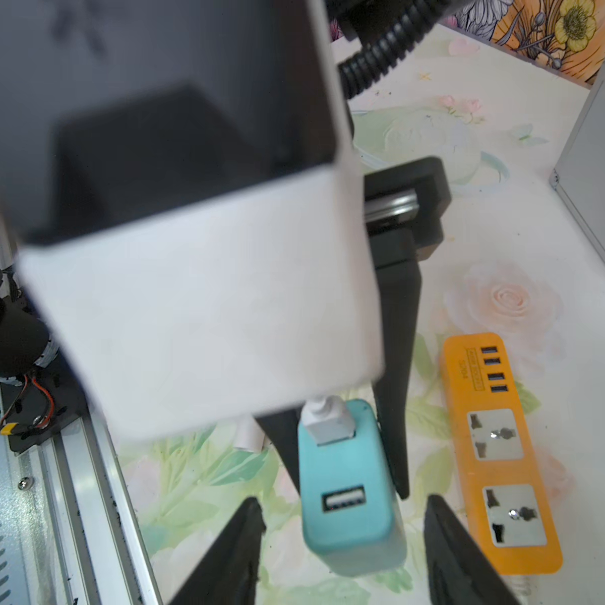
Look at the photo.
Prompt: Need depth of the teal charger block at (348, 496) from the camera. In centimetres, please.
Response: 9.3

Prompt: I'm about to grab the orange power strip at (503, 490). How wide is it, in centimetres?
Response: 5.4

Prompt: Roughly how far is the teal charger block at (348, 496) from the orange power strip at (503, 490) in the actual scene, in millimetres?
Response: 190

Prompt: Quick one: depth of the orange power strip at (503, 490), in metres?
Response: 0.233

